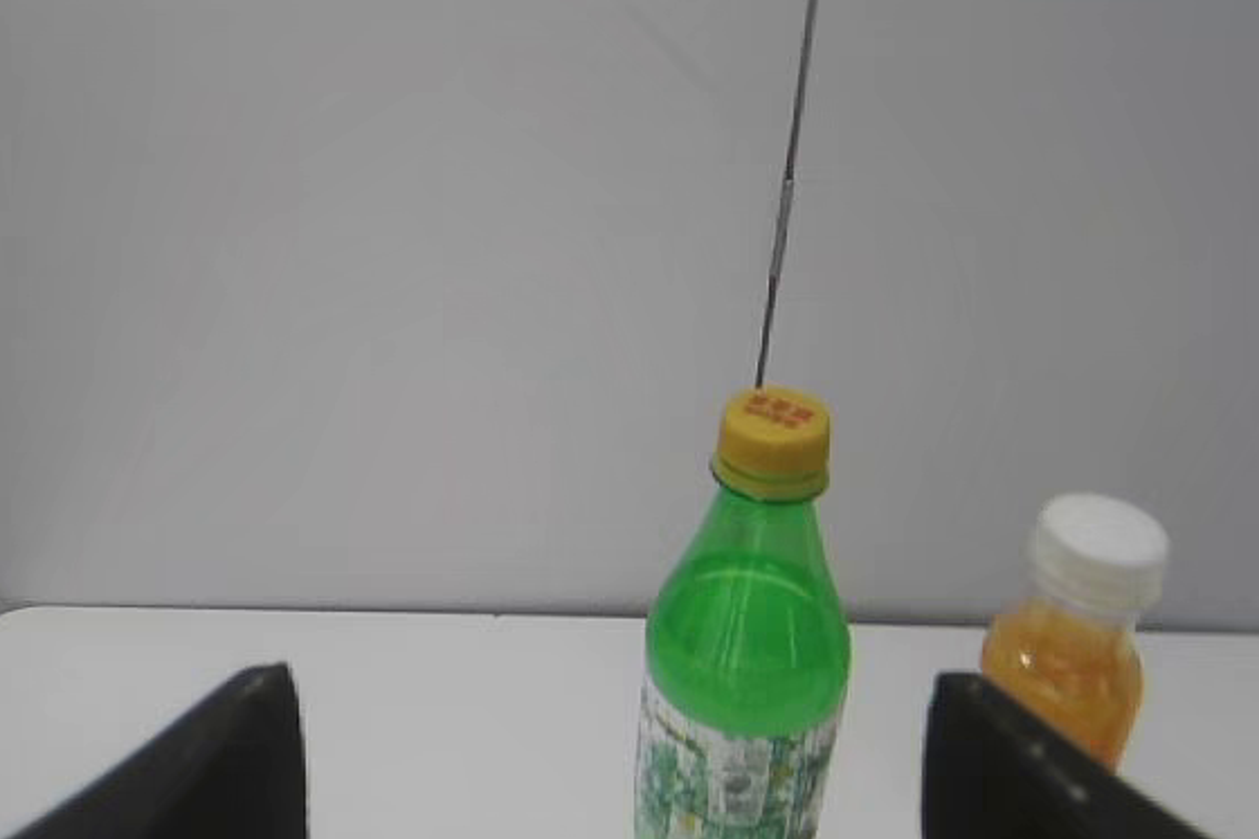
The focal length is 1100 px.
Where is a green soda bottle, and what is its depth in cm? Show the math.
Pixel: (745, 714)
Edge pixels: (642, 701), (841, 718)
Size in the image = √((841 - 642)² + (718 - 701)²) = 200 px
Physical size ≈ 5.6 cm
Depth = focal length × physical size / size in the image = 1100 × 5.6 / 200 = 30.8 cm
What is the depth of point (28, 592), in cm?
60.2
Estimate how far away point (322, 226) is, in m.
0.506
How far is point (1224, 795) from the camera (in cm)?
53.5
